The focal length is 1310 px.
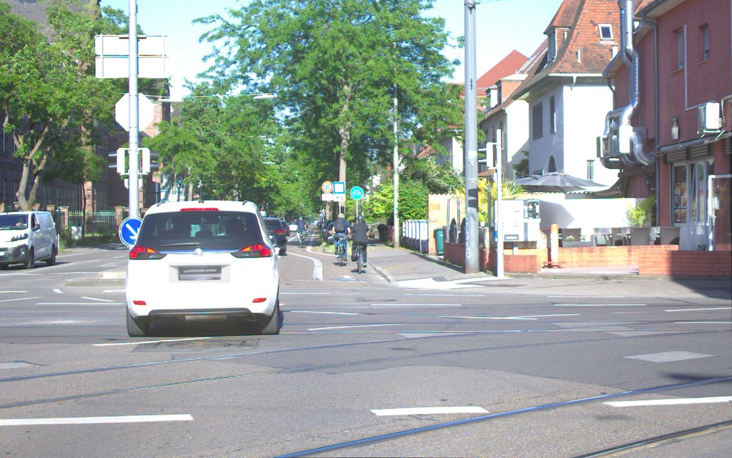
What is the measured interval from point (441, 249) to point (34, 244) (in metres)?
16.0

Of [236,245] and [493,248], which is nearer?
[236,245]

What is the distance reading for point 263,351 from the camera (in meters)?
14.4

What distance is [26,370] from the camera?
496 inches

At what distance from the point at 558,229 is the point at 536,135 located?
3167 centimetres

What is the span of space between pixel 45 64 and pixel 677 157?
36.3 m

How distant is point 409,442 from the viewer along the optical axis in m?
8.74

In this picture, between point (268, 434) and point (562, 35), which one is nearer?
point (268, 434)

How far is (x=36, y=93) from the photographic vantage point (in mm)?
64175

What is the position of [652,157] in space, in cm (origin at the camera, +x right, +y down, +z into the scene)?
(869, -199, 3926)

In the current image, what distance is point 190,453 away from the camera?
834cm

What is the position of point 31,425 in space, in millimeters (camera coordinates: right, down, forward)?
(-2331, 1402, 9167)

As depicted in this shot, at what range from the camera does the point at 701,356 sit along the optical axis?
13796 millimetres

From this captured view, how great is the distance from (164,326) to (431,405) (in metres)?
5.84

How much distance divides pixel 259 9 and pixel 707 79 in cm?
3422

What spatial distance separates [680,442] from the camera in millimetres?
8828

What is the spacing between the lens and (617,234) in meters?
39.3

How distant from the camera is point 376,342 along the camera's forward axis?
49.8 feet

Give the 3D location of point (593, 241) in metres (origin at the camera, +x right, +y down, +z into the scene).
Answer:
(5.87, 0.42, 33.31)

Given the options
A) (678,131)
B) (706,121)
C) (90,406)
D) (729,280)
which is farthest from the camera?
(678,131)

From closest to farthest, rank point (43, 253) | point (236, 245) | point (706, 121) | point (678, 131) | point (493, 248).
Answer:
point (236, 245)
point (493, 248)
point (706, 121)
point (678, 131)
point (43, 253)

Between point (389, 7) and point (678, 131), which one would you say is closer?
point (678, 131)

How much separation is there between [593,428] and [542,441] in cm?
70
